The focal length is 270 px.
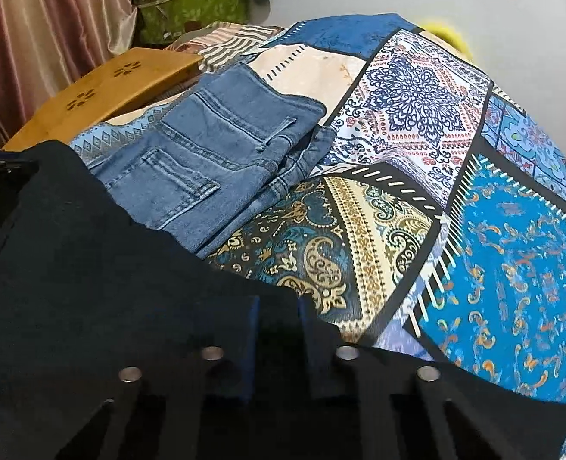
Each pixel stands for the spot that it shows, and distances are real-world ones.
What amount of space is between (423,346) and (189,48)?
0.786 metres

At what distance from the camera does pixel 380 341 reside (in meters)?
0.115

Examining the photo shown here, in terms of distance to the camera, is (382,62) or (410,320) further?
(382,62)

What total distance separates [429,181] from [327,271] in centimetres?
16.0

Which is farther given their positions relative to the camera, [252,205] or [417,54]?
[417,54]

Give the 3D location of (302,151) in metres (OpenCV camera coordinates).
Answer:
(0.017, -0.069, 0.225)

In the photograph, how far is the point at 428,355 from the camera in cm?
11.3

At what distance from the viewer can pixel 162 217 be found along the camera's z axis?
188mm

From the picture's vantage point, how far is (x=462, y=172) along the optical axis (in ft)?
0.790

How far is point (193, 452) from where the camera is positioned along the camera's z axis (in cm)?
3.8

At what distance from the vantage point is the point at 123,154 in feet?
0.835

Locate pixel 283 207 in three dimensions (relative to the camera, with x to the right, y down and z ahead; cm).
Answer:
(0.0, -1.6, 18.7)

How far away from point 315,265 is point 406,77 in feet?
0.990

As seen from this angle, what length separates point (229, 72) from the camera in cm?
27.7

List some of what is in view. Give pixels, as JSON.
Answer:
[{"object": "curtain", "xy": [38, 30]}, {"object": "green bag", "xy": [193, 9]}, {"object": "patchwork bedspread", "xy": [511, 263]}]

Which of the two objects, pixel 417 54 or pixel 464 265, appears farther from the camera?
pixel 417 54

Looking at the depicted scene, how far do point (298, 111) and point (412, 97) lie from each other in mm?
156

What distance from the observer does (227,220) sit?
0.581 feet
